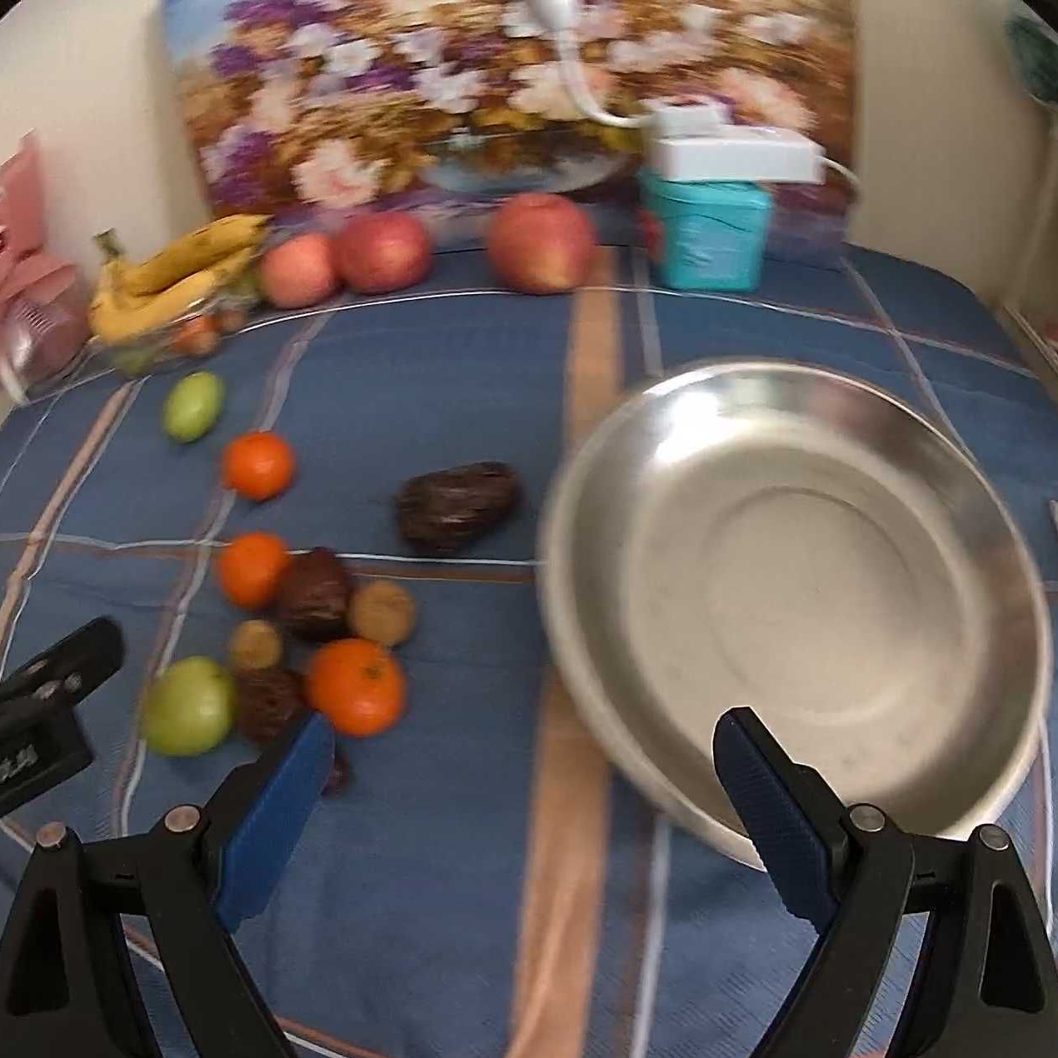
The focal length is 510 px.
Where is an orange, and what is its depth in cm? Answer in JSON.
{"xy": [353, 682], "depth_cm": 17.0}
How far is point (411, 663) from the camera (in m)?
0.199
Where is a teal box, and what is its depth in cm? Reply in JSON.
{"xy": [705, 231], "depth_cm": 26.4}
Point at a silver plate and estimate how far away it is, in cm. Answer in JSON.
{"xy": [765, 536], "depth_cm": 20.9}
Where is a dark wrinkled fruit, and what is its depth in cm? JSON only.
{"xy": [446, 509], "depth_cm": 20.2}
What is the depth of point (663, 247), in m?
0.290
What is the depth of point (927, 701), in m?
0.159
